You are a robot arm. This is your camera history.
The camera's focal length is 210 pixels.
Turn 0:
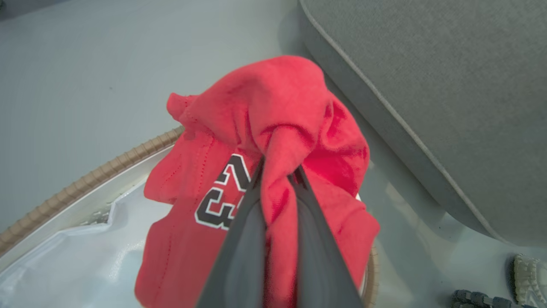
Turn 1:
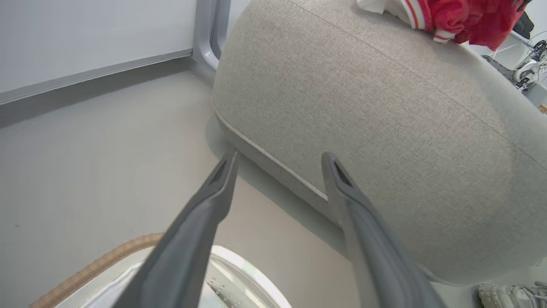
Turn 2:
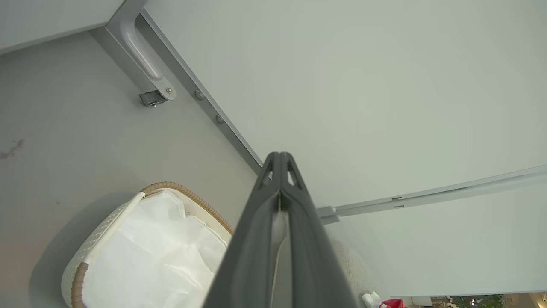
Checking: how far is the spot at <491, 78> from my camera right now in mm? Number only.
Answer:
468
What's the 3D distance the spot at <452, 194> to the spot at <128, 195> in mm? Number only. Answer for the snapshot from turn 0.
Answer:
439
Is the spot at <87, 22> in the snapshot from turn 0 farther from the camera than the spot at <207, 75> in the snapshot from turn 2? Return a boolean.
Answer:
False
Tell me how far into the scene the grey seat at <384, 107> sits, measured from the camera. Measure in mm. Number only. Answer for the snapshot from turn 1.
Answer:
241
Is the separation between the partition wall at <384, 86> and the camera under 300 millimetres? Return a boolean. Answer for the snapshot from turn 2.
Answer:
False
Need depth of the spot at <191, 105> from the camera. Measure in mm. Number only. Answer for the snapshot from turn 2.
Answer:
682
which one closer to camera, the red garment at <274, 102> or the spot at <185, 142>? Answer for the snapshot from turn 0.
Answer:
red garment at <274, 102>
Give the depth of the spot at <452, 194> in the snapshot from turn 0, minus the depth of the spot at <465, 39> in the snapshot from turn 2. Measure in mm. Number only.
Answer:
-108
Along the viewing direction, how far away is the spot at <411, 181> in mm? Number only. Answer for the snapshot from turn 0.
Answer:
431
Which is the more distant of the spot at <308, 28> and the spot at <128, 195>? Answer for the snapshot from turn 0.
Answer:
spot at <308, 28>
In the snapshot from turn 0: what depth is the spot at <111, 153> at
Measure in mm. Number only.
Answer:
281
